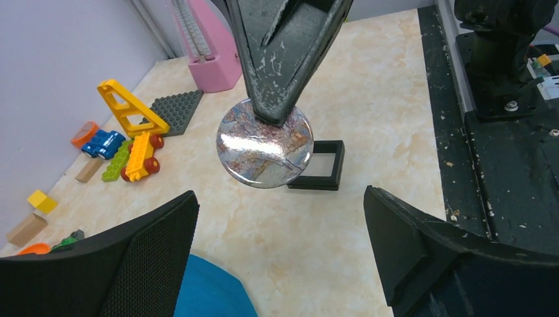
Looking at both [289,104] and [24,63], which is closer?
[289,104]

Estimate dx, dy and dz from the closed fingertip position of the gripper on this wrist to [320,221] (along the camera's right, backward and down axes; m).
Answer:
(0.044, -0.192, 0.056)

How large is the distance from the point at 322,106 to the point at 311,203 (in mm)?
185

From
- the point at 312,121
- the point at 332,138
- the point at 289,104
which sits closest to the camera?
the point at 289,104

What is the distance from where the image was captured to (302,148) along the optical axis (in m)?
0.13

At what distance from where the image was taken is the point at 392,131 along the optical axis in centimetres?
39.6

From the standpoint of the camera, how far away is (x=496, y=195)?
29.4 centimetres

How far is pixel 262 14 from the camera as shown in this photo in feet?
0.45

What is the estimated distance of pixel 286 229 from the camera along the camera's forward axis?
348 mm

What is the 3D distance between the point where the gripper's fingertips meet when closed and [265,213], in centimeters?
23.2

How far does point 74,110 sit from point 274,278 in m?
0.60

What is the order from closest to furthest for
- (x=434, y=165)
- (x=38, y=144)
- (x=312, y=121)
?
(x=434, y=165), (x=312, y=121), (x=38, y=144)

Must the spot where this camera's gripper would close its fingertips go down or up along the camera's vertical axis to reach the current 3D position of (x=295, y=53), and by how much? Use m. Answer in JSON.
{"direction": "up", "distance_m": 0.067}

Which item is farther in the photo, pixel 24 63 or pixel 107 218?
pixel 24 63

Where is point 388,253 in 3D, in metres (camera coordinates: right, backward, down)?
(0.043, -0.116, 0.039)

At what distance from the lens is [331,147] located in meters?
0.40

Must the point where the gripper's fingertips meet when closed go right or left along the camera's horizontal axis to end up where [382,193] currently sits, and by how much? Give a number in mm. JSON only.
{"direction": "right", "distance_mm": 46}

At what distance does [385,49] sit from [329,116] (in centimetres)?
18.9

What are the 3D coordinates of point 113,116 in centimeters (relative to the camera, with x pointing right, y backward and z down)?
(-42.8, -70.7, -10.5)

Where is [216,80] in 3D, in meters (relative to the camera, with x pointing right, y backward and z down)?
(-0.141, -0.594, -0.163)

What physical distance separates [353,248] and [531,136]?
24.0 centimetres

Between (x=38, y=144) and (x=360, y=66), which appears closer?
(x=360, y=66)

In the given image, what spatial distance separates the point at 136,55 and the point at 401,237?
2.872 ft

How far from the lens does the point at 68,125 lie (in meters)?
0.61

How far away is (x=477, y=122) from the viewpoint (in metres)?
0.36

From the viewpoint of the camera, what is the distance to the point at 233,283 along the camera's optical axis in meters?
0.31

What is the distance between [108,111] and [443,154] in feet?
2.41
